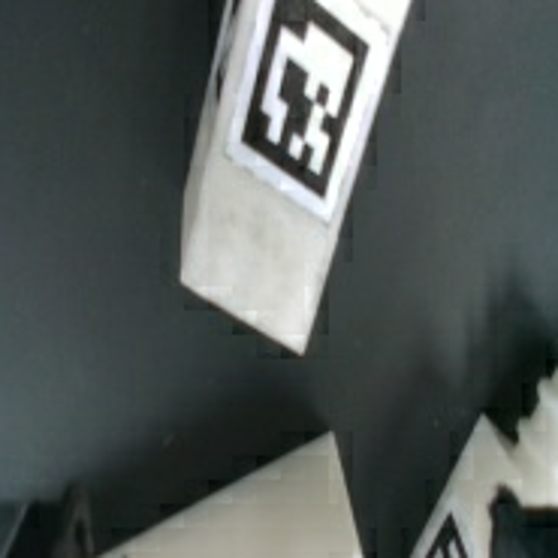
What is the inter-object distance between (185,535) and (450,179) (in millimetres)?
100

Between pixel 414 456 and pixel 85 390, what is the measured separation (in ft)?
0.35

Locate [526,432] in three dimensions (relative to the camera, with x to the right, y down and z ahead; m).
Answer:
(0.077, 0.027, 0.152)

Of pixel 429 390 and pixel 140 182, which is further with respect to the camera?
pixel 429 390

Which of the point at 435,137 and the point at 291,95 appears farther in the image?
the point at 435,137

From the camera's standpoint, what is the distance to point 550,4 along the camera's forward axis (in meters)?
0.13

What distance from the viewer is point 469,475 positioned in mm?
159

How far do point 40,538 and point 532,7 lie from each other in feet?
0.44

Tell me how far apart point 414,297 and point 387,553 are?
57 millimetres

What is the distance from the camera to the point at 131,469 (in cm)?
14.6

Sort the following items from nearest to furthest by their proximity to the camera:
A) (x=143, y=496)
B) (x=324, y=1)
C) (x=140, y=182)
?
(x=324, y=1) → (x=140, y=182) → (x=143, y=496)

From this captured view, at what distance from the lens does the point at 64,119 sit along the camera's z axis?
0.387ft

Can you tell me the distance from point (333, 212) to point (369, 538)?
9.0cm

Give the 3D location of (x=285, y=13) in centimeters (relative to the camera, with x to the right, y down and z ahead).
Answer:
(0.1, -2.8, 9.1)

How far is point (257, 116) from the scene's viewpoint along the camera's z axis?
0.311 ft

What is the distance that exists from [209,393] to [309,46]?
0.239 feet

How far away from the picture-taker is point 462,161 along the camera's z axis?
13.8cm

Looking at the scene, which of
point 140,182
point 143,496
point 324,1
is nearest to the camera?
point 324,1

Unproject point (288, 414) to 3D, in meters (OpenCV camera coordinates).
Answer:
(0.003, 0.024, 0.150)

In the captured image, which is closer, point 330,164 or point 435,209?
point 330,164

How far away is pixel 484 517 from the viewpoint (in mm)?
151

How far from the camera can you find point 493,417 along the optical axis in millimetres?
162

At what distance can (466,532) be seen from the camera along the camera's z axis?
0.509 feet
